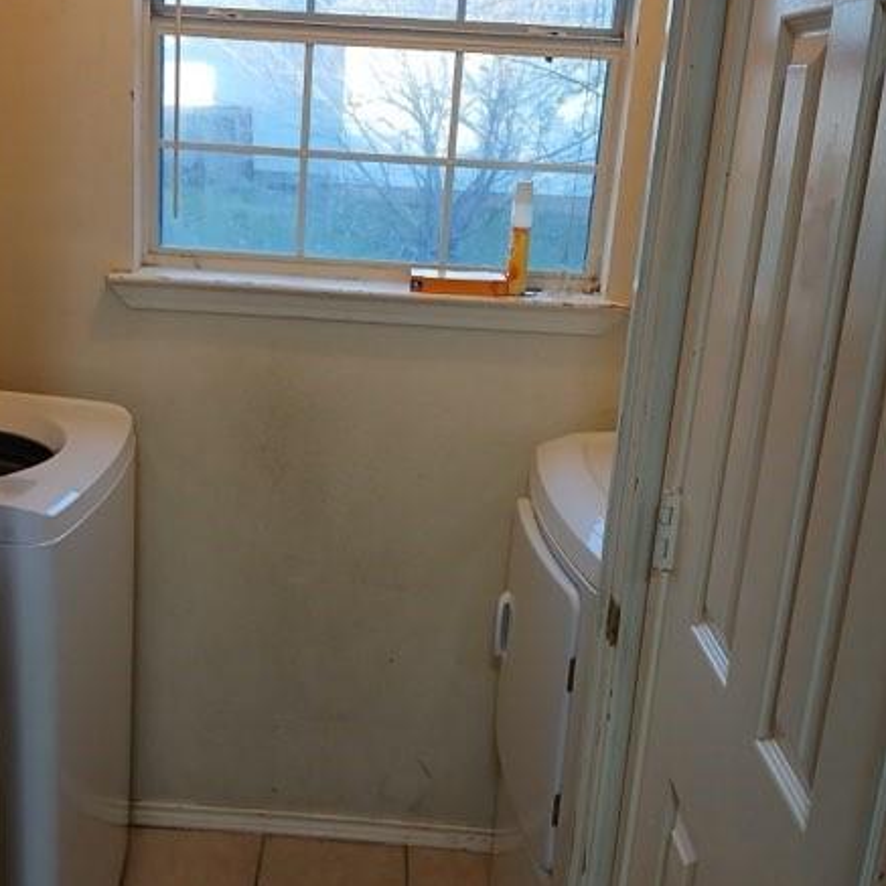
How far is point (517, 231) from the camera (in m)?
2.178
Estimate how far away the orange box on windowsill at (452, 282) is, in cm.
219.9
